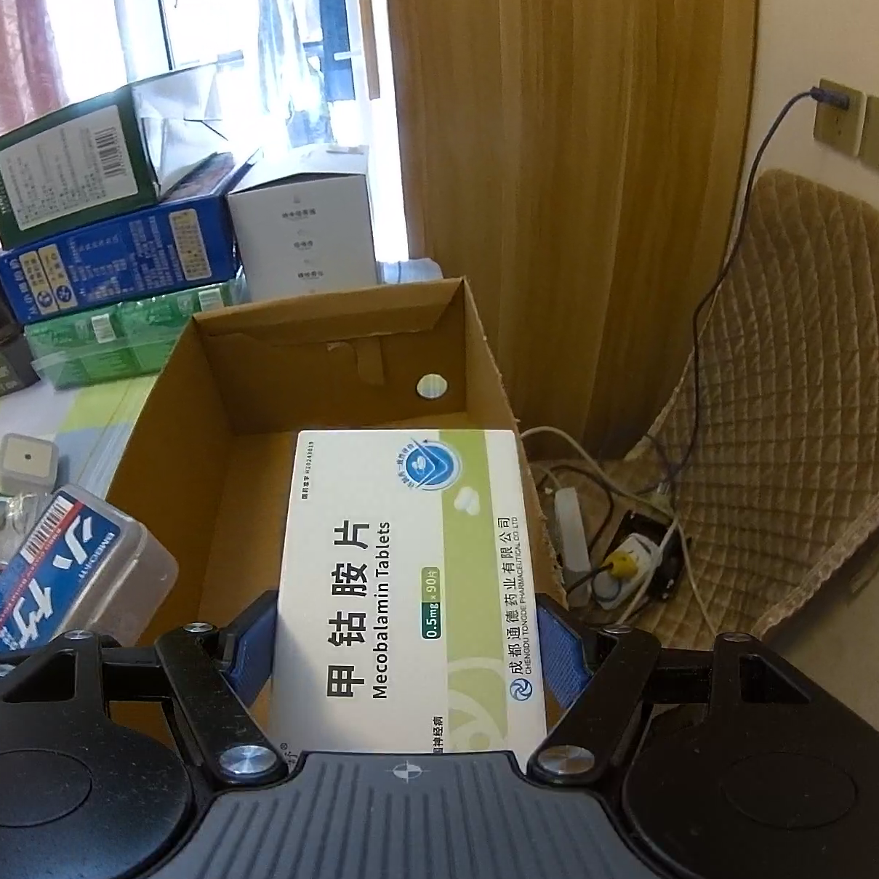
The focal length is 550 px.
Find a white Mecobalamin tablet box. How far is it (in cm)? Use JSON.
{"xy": [406, 643], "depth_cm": 12.1}
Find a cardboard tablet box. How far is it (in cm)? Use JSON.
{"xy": [252, 374], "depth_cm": 41.5}
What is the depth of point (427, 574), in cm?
13.0
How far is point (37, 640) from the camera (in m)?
0.132
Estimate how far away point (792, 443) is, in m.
0.519
